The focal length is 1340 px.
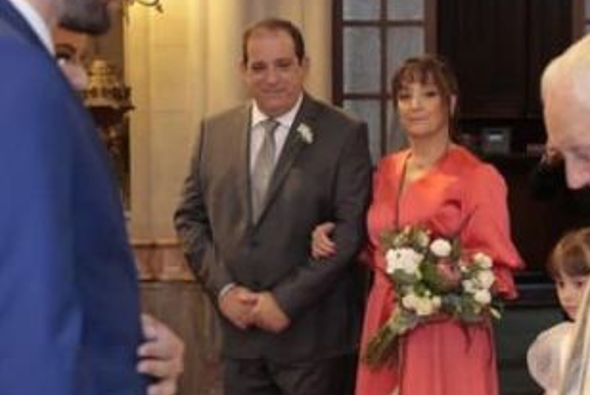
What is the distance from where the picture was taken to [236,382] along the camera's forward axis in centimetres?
449

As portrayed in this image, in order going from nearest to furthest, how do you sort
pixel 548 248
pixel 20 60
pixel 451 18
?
pixel 20 60
pixel 548 248
pixel 451 18

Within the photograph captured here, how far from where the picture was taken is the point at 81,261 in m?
1.79

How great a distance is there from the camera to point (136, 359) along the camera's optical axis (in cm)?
191

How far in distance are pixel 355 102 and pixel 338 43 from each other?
368 millimetres

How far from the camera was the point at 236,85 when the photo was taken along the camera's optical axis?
7118 mm

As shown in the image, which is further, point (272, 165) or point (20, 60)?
point (272, 165)

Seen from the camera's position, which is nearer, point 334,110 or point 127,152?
point 334,110

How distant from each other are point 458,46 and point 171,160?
651 cm

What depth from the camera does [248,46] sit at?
4.48m

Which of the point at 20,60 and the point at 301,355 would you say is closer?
the point at 20,60

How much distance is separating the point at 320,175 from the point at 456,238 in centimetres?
50

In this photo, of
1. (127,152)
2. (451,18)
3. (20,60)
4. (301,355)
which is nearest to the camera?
(20,60)

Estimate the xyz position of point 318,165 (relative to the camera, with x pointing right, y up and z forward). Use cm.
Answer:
(8, 11, 446)

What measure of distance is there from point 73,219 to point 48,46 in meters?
0.24

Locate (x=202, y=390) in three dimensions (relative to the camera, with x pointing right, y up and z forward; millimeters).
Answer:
(-483, -1004, 7017)

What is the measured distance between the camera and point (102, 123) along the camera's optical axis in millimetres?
6607

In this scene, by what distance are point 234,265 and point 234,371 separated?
13.9 inches

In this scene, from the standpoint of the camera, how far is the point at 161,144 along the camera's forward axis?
7.30m

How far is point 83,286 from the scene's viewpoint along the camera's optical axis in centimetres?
180

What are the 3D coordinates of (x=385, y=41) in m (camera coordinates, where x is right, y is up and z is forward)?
(0.54, 0.93, 7.93)

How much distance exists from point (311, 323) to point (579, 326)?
1.95m

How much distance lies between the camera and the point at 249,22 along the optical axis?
728cm
